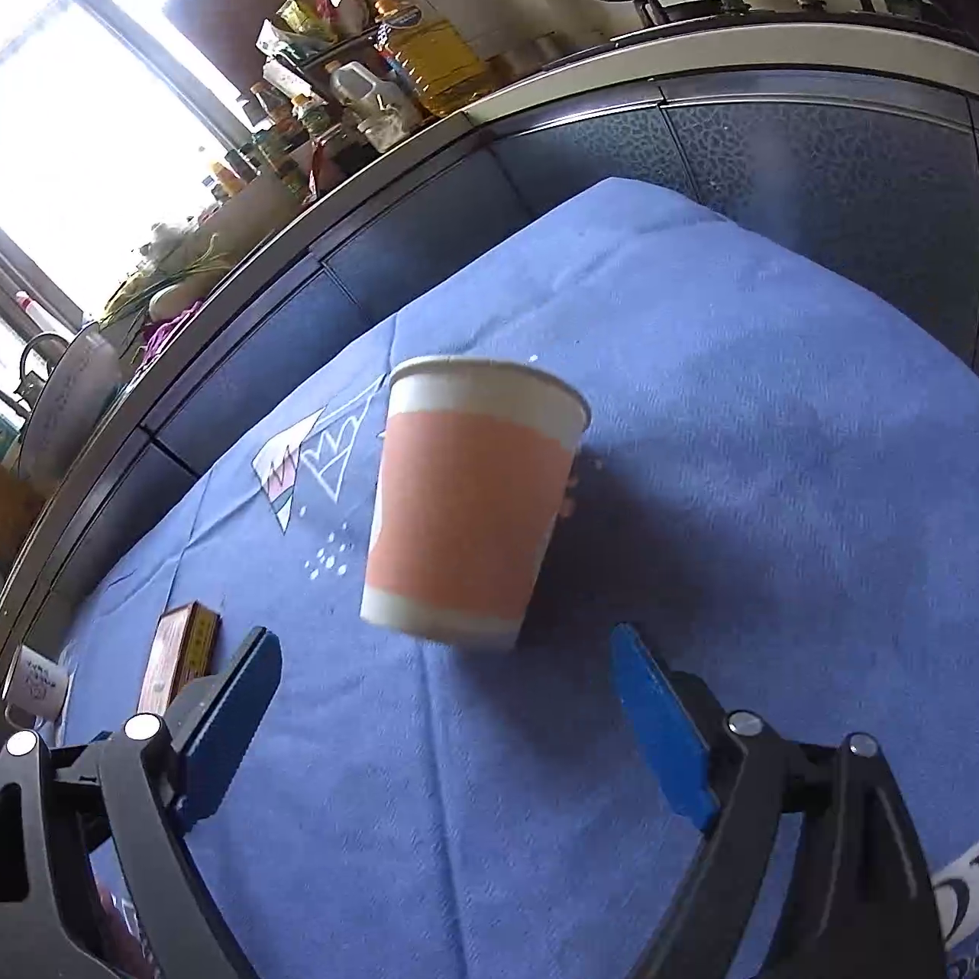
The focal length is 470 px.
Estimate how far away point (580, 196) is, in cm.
31.4
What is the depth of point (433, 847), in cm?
13.1
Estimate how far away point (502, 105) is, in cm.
52.1
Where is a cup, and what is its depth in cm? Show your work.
Position in the image: (483, 436)
Endpoints: (458, 645), (495, 360)
Span in the image = sqrt((495 - 458)^2 + (645 - 360)^2) = 287 px
True span ≈ 8.1 cm
Distance = focal length * true span / span in the image = 470 * 8.1 / 287 = 13.3 cm
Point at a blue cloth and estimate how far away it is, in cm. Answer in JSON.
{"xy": [813, 512], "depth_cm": 11.3}
